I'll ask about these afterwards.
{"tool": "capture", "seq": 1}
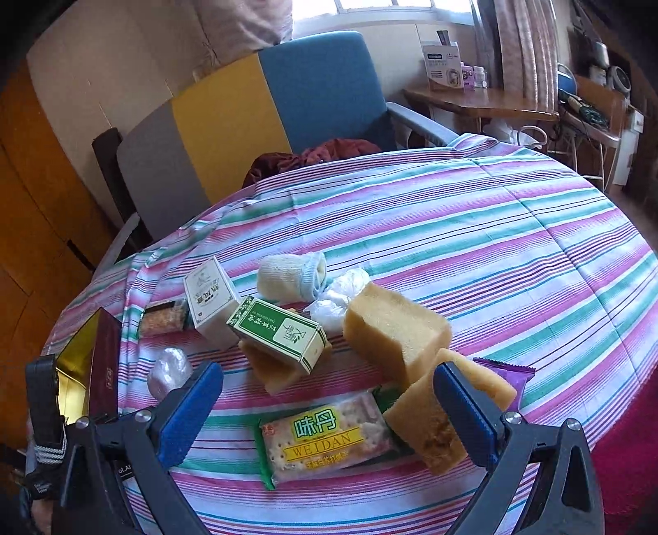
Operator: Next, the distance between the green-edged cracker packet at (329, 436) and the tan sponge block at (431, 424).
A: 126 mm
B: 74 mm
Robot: B
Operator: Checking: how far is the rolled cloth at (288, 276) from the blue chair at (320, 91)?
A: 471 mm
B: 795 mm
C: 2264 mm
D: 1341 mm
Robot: B
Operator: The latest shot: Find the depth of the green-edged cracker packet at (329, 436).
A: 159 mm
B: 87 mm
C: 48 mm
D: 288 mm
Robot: A
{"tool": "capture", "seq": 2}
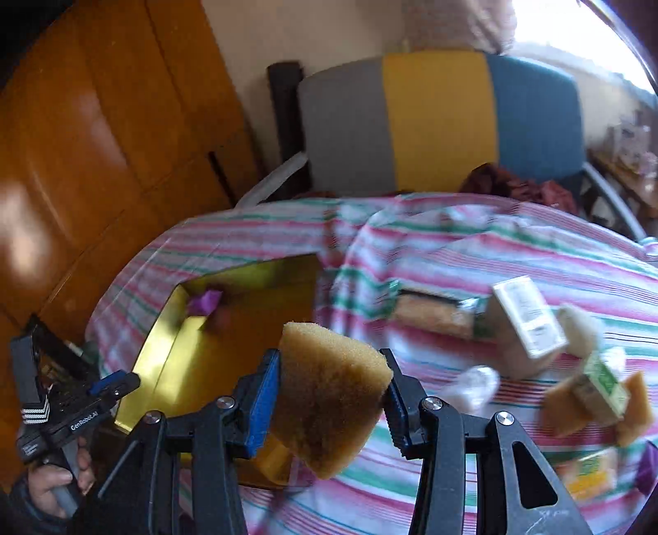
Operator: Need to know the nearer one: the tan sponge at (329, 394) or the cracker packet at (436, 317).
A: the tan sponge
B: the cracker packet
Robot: A
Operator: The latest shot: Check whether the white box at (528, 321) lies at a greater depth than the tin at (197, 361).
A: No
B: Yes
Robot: A
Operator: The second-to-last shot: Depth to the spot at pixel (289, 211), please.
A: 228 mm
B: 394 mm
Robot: B
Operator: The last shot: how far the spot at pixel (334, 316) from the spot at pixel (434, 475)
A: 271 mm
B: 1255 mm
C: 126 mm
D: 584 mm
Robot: A
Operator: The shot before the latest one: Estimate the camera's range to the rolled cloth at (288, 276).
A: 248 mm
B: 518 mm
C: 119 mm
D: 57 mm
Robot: A
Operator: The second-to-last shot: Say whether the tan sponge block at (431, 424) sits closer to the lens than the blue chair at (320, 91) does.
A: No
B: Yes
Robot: B
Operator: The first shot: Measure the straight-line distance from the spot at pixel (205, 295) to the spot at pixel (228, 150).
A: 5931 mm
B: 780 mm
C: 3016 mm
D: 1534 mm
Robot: B
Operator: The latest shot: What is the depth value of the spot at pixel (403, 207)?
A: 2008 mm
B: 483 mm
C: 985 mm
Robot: B
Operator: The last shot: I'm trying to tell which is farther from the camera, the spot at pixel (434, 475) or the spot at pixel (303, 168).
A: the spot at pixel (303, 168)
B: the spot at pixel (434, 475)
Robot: A
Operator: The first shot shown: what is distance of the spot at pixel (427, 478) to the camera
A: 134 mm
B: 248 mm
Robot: A
